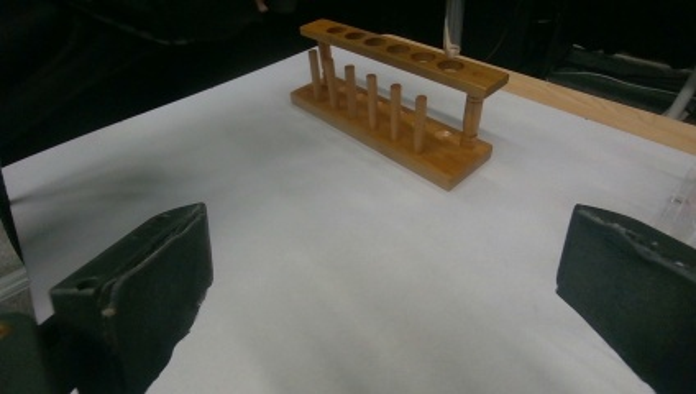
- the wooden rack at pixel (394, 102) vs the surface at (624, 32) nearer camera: the wooden rack at pixel (394, 102)
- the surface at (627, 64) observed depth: 174.9 centimetres
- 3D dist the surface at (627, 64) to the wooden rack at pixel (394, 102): 204.0 centimetres
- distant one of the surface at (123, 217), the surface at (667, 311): the surface at (123, 217)
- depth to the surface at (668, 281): 6.2 centimetres
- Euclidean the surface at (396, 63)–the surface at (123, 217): 28.6 centimetres
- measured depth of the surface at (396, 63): 32.8 centimetres
